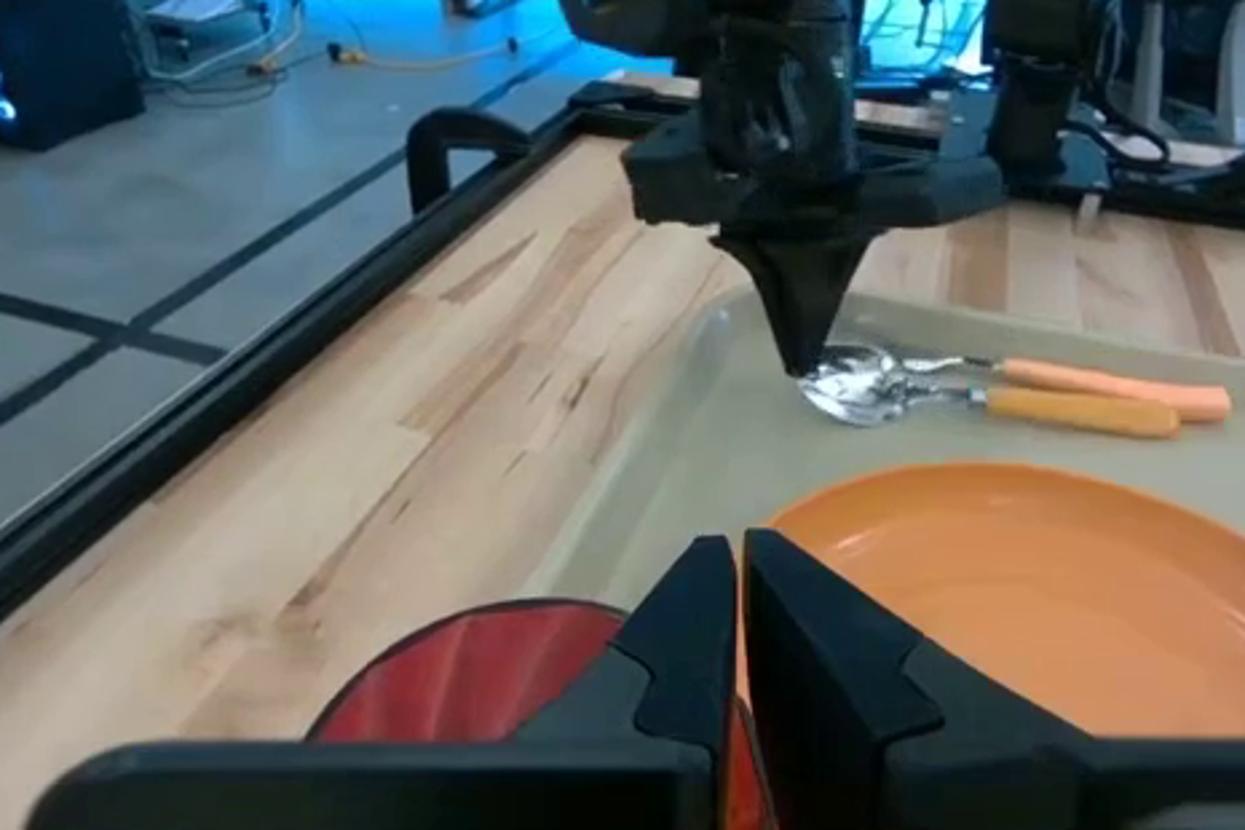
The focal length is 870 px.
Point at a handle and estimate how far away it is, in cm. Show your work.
Position in the image: (1131, 419)
Edge pixels: (985, 401), (1177, 423)
Span in the image = √((1177 - 985)² + (423 - 401)²) = 193 px
True span ≈ 9.3 cm
Depth = focal length · true span / span in the image = 870 · 9.3 / 193 = 41.9 cm
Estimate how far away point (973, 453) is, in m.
0.42
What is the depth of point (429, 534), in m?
0.37
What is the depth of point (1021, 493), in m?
0.36
